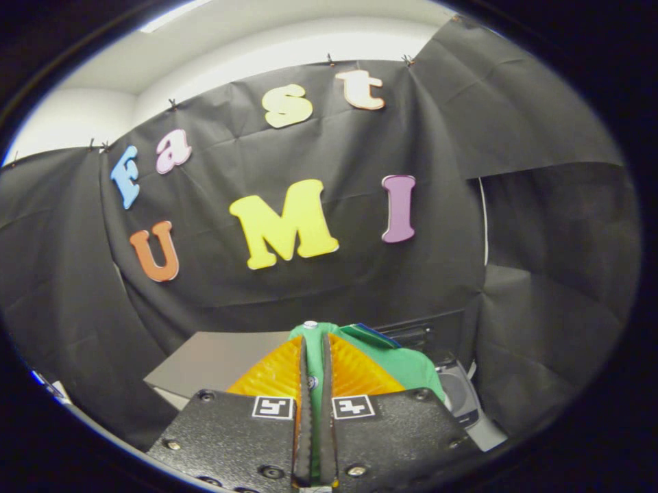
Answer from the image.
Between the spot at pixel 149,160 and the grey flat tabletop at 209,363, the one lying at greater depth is the spot at pixel 149,160.
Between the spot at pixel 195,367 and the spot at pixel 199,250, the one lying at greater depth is the spot at pixel 199,250.
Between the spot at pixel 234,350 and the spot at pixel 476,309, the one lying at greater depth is the spot at pixel 476,309.
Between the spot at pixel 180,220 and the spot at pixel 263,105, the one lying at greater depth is the spot at pixel 180,220.
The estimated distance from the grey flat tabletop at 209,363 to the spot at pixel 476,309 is 40.2 in.
